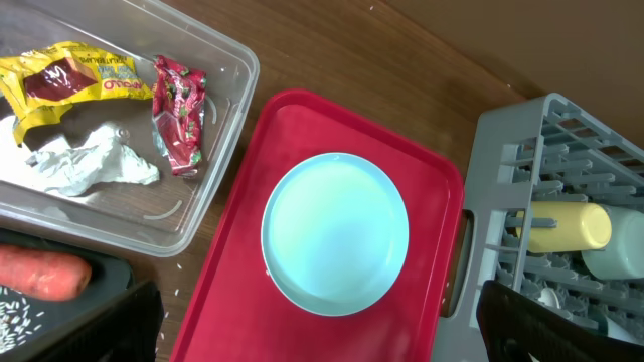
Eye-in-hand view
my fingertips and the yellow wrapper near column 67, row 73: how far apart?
approx. 30.0cm

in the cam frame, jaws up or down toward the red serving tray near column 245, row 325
down

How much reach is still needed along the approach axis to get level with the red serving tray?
approx. 17.1cm

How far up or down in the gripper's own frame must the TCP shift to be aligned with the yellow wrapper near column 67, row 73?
up by 3.5cm

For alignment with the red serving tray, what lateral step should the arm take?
left by 8.1cm

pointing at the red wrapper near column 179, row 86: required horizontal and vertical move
left by 14.4cm, up by 1.4cm

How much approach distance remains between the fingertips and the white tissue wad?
approx. 20.6cm

